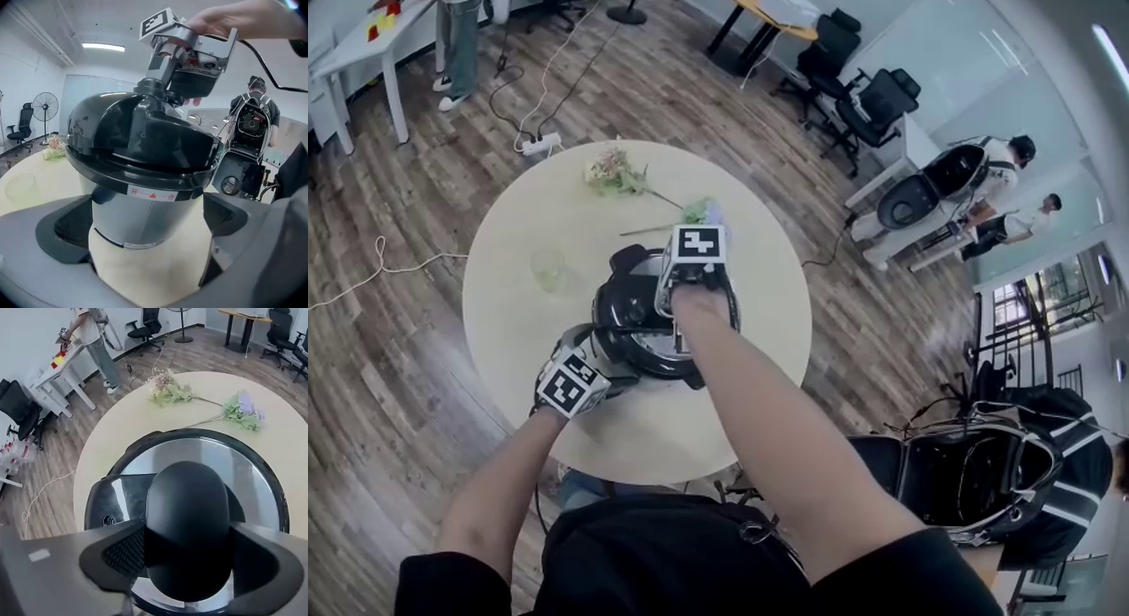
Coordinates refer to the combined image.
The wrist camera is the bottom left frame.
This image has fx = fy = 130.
Q1. the depth at the black knob at (187,513)? Answer in a sentence.
A1. I'd estimate 8.8 cm.

Q2. Tell me the distance between the camera and pixel (260,377). Tell me briefly.
A2. Around 128.4 cm.

Q3. How far off is pixel (78,436) from whoever took this picture? Tell me briefly.
A3. About 176.3 cm.

Q4. Is the distance from the camera to pixel (282,364) smaller than the distance from the camera to pixel (256,531)?
A4. no

Q5. Which is closer to where the photo was taken from, pixel (195,349) or pixel (218,505)? Answer in a sentence.
A5. Pretty sure it's pixel (218,505).

Q6. If I drew a straight line from pixel (260,377) to the black knob at (187,513), how long would it be? Tell me briefly.
A6. About 236.1 cm apart.

